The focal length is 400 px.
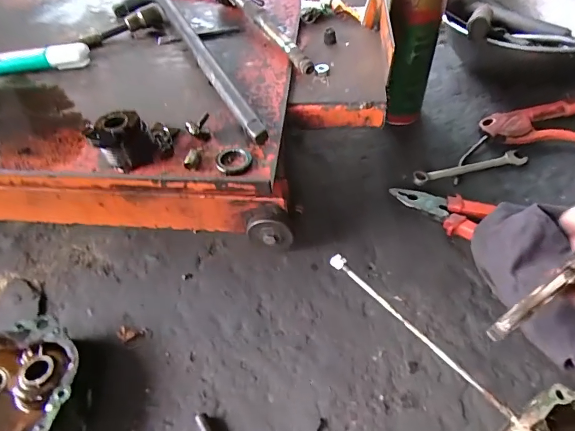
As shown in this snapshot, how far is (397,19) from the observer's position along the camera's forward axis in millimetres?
484

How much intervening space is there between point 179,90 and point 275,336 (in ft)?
0.83

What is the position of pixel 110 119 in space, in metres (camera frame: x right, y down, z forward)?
(-0.129, -0.070, 0.295)

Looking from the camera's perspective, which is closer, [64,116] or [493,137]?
[64,116]

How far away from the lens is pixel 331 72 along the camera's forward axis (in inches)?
15.14

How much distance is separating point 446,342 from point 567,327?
0.10 meters

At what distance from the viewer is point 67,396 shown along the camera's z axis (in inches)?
12.59

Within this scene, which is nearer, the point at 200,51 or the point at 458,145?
the point at 200,51

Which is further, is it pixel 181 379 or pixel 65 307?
pixel 65 307

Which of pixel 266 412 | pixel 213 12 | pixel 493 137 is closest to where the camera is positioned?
pixel 266 412

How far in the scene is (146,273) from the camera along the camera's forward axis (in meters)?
0.45

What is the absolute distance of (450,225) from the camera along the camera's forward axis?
1.464 feet

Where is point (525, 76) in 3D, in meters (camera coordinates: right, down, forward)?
(0.351, -0.205, 0.596)

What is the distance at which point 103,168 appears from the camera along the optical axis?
31.0 cm

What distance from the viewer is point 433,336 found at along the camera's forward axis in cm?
37.7

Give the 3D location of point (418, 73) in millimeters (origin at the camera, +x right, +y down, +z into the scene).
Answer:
(171, -186, 528)

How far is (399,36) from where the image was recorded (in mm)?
490

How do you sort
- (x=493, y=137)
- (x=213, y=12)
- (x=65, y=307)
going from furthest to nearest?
(x=493, y=137) → (x=213, y=12) → (x=65, y=307)

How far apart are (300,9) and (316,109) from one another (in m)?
0.18

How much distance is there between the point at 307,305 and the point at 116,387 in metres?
0.19

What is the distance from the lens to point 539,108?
54.8 centimetres

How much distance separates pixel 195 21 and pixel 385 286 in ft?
1.19

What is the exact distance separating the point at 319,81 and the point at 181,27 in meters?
0.16
